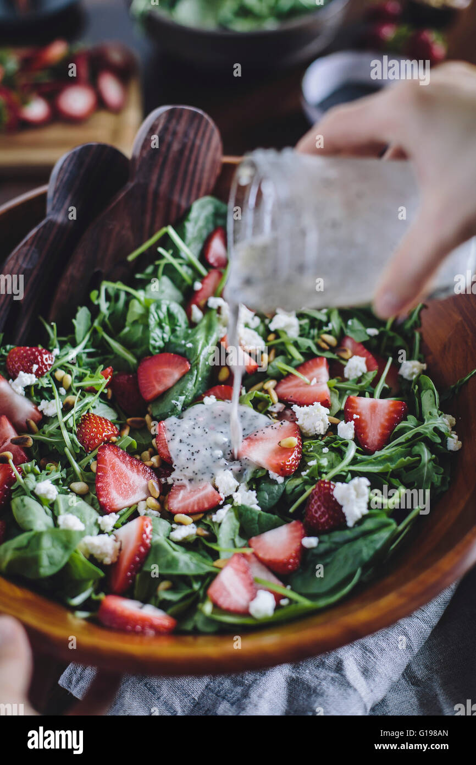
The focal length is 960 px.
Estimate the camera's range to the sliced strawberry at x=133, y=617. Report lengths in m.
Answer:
0.45 metres
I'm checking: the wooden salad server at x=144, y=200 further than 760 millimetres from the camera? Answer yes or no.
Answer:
No
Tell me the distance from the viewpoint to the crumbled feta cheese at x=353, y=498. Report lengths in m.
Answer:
0.48 metres
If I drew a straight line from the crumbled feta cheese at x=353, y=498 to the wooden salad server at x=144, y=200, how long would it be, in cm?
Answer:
23 centimetres
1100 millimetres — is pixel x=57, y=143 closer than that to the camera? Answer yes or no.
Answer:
Yes
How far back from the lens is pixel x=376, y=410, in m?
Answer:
0.53 metres
